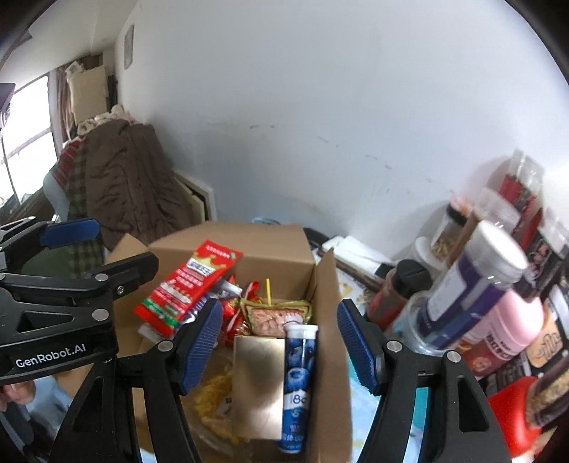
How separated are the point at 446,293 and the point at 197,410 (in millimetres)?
261

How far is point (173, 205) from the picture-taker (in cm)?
72.7

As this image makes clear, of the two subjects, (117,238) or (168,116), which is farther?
(168,116)

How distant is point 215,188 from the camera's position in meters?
0.76

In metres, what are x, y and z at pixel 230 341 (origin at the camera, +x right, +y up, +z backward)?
(-0.060, -0.118, -0.239)

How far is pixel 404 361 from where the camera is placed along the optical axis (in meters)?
0.07

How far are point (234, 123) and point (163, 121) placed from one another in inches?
25.05

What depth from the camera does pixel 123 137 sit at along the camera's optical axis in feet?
1.70

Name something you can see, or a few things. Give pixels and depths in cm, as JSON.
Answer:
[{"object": "open cardboard box", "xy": [249, 246], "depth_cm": 30.4}, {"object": "flat gold packet", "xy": [258, 385], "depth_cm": 15.6}, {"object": "peanut pack", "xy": [277, 319], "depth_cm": 21.4}, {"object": "blue tube", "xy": [299, 378], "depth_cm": 17.8}, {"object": "red spicy-strip packet", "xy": [187, 285], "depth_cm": 21.6}]

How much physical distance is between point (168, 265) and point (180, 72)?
0.79m

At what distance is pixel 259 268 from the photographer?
27.7cm

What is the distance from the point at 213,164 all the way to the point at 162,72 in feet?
2.04

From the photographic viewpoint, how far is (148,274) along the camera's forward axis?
114 millimetres

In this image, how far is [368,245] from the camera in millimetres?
413

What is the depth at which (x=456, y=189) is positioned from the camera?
0.25m

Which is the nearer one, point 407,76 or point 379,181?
point 407,76

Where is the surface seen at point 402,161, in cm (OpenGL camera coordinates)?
(19.5, 13.0, -29.5)

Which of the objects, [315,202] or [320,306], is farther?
[315,202]
